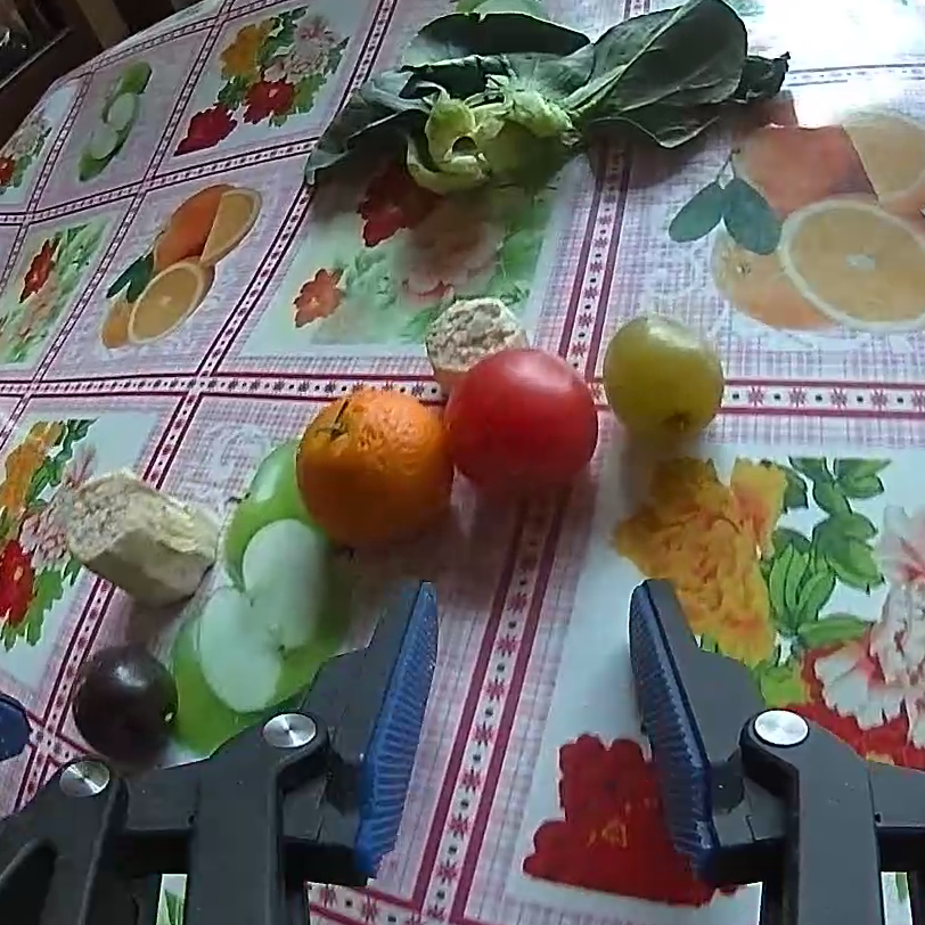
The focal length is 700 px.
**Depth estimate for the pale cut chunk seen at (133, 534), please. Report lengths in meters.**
Estimated at 0.141 m.

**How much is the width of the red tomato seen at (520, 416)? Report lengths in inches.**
Approximately 1.2 in.

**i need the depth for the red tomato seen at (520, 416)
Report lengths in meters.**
It's about 0.137 m away.

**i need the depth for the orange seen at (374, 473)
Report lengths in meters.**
Maybe 0.139 m.

